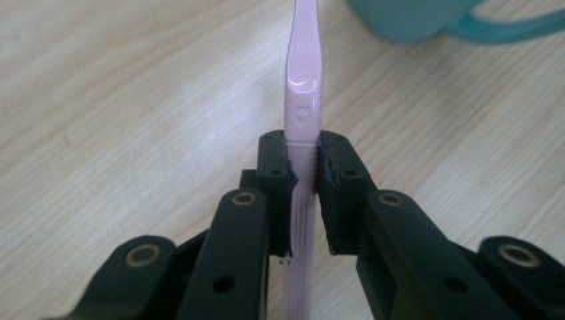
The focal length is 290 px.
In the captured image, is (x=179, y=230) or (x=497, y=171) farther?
(x=497, y=171)

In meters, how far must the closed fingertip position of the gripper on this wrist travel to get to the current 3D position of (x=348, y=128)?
0.07

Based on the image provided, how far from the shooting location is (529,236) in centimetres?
18.4

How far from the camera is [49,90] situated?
161 mm

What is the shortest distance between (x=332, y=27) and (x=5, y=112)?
193 mm

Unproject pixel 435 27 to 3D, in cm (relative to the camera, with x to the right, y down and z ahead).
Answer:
(8.5, -7.4, 16.0)

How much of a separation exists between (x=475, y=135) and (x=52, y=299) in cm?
26.5

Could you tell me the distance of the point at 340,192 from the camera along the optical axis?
0.08 meters

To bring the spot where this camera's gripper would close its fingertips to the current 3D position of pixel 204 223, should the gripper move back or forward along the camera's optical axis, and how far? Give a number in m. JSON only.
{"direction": "forward", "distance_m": 0.052}

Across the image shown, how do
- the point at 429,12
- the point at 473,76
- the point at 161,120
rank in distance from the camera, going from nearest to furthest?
the point at 429,12, the point at 161,120, the point at 473,76

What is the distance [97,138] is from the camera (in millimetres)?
161

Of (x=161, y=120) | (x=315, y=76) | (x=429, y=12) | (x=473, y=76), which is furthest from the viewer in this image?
(x=473, y=76)

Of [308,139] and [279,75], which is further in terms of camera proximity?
[279,75]

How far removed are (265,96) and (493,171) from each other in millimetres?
153

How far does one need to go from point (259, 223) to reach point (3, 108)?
0.587 ft

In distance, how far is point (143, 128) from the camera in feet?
0.54

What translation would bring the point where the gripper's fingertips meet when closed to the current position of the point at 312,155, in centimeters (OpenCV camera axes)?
(0.0, -0.4, -1.8)

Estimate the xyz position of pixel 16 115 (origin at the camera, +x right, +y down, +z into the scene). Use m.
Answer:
(-0.146, -0.025, 0.158)

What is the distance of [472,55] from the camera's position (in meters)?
0.19

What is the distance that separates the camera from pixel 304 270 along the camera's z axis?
4.35 inches

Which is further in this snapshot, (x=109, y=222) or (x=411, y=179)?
(x=411, y=179)

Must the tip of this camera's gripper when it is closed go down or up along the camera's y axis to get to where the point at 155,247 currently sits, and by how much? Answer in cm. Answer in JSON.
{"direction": "down", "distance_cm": 1.6}

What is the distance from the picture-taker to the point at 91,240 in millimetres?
157

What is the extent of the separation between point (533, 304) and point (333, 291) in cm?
13.1

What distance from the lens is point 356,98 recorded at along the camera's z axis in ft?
0.59

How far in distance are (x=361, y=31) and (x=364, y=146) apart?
0.07 meters

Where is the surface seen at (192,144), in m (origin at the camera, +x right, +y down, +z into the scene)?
(-0.052, -0.009, 0.166)
